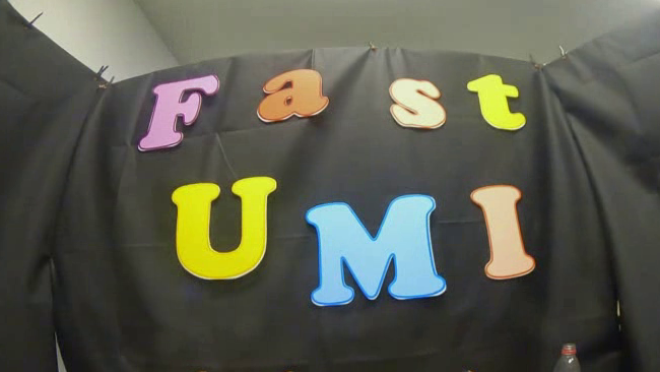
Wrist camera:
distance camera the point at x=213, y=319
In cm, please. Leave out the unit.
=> 78.3
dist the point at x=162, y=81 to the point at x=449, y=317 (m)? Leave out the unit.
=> 1.418
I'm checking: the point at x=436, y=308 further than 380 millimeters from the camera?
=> yes
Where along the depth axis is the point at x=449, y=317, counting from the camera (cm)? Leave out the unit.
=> 74.7
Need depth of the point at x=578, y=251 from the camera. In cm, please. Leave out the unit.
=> 74.2
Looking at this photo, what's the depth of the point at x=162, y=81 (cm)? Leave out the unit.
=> 119.2
